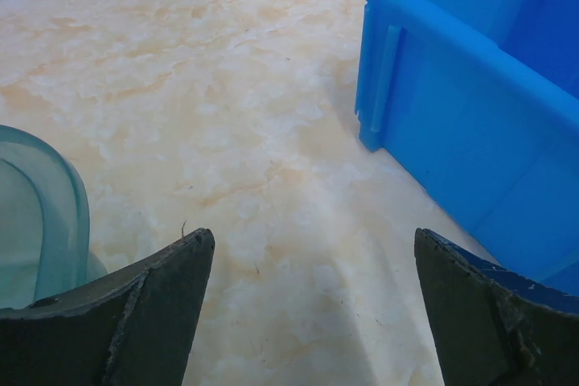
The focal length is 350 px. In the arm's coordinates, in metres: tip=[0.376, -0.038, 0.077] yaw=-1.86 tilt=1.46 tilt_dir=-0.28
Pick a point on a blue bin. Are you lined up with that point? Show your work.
Blue bin: pixel (501, 96)
Going straight down, the gripper lands at: (319, 285)
Error right in the image ≈ 0.076 m
Error up in the image ≈ 0.039 m
Image right, in the arm's axes = (cos(yaw), sin(yaw)) = (cos(-1.86), sin(-1.86)) = (-0.285, -0.958)
Image up, in the arm's axes = (-sin(yaw), cos(yaw)) = (0.958, -0.285)
Move = error right · image right + error up · image up = 0.076 · (-0.285, -0.958) + 0.039 · (0.958, -0.285) = (0.016, -0.084) m
Target = tip + move = (0.376, -0.038) + (0.016, -0.084) = (0.392, -0.122) m
Distance to move = √(0.016² + (-0.084)²) = 0.086 m
Lined up (within 0.02 m)? 0.086 ≥ 0.02, so no
